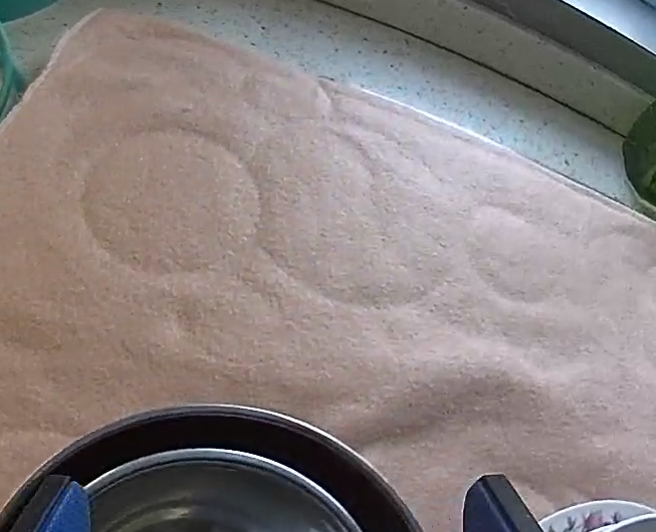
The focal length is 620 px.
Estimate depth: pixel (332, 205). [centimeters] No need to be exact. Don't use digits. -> thirty-two centimetres
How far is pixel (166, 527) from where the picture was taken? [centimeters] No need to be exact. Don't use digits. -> seventeen centimetres
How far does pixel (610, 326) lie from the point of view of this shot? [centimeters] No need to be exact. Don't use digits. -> thirty-five centimetres
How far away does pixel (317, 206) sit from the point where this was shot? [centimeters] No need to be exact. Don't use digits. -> thirty-two centimetres
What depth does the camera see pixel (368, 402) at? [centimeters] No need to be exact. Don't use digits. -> twenty-seven centimetres
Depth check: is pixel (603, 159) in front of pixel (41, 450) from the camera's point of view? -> no
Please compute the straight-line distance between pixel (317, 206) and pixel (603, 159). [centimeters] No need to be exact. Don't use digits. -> thirty-one centimetres
